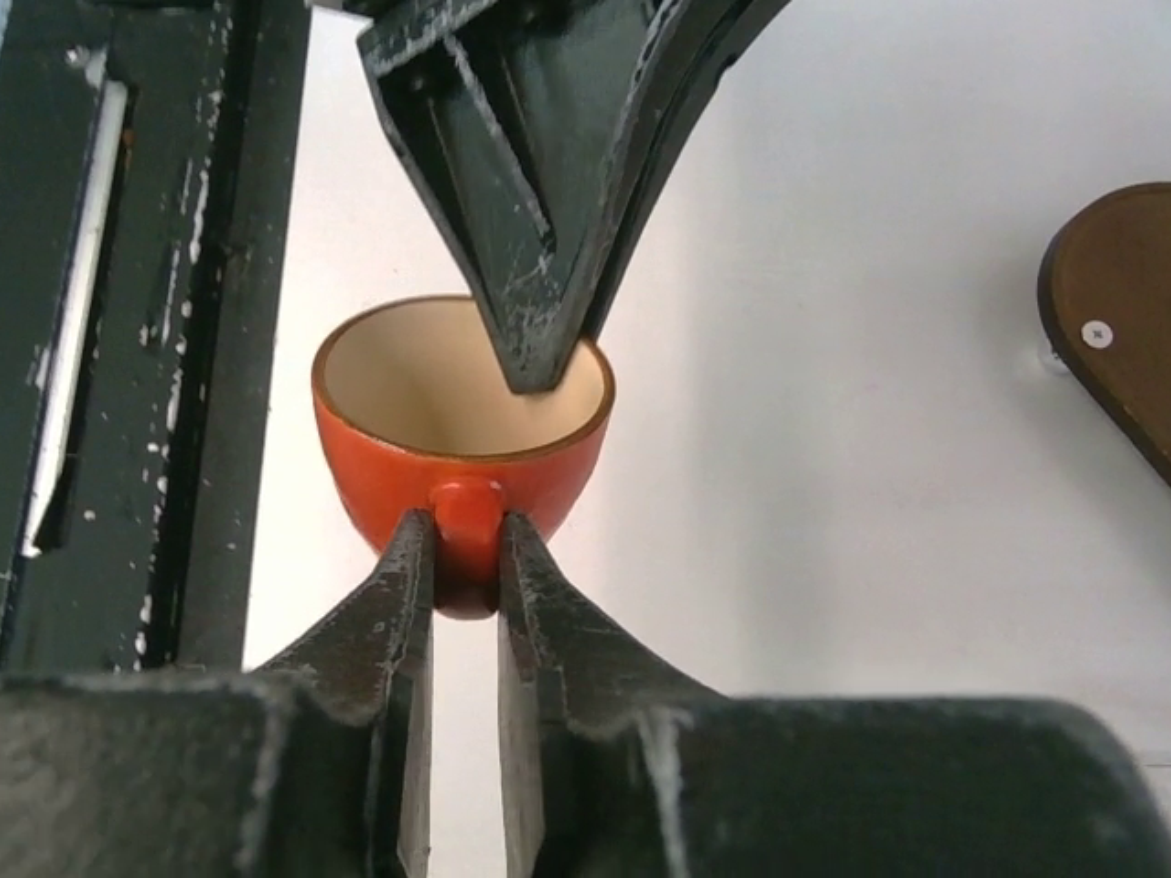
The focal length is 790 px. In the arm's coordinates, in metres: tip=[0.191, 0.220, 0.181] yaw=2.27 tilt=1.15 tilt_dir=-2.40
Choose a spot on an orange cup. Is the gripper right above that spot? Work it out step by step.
Orange cup: at (427, 421)
Going straight down, the gripper lands at: (514, 588)
Offset right in the image ≈ -0.013 m
Offset up in the image ≈ 0.029 m
Image right, in the arm's axes = (cos(yaw), sin(yaw)) = (cos(2.27), sin(2.27)) = (-0.644, 0.765)
Image up, in the arm's axes = (-sin(yaw), cos(yaw)) = (-0.765, -0.644)
Move = offset right × image right + offset up × image up = -0.013 × (-0.644, 0.765) + 0.029 × (-0.765, -0.644) = (-0.014, -0.029) m
Target = tip + move = (0.191, 0.220) + (-0.014, -0.029) = (0.177, 0.191) m
Length of the move = √((-0.014)² + (-0.029)²) = 0.032 m
Lined up (within 0.02 m)? 0.032 ≥ 0.02, so no
